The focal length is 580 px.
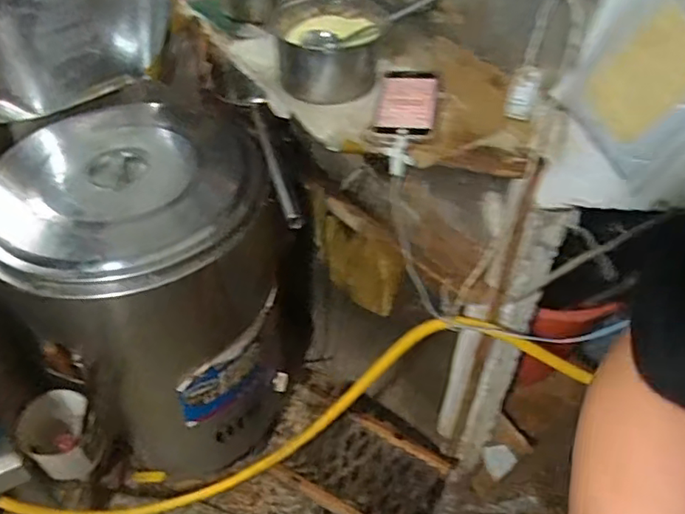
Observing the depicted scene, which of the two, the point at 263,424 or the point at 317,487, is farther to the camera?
the point at 263,424

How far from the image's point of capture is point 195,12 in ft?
3.560

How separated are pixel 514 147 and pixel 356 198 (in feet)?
1.586

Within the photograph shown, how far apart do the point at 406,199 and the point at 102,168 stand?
578 millimetres

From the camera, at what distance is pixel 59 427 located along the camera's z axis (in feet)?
3.354

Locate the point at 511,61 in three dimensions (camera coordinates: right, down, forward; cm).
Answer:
(20.4, -23.9, 73.1)

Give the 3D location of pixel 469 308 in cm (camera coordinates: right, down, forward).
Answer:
(19.3, 7.9, 92.0)

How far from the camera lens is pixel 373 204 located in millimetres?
1181

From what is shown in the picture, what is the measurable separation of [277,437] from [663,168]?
125.0 centimetres

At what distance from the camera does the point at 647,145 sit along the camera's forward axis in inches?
22.40

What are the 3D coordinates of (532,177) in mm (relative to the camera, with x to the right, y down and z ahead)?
(230, -98, 738)

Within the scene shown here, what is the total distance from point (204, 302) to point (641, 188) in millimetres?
925

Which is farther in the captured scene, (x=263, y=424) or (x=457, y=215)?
(x=263, y=424)

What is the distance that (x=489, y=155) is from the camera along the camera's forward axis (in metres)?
0.733

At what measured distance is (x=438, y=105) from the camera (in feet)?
2.666

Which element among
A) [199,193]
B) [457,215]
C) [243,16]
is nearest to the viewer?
[457,215]

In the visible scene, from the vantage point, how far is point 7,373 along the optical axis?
0.912 metres

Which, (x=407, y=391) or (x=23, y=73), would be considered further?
(x=407, y=391)

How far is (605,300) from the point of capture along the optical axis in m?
1.098

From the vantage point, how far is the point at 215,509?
1.395m

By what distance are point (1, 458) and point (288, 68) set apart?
754mm

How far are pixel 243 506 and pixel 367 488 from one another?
394 millimetres

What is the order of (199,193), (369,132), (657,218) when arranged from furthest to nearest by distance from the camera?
(199,193) → (369,132) → (657,218)
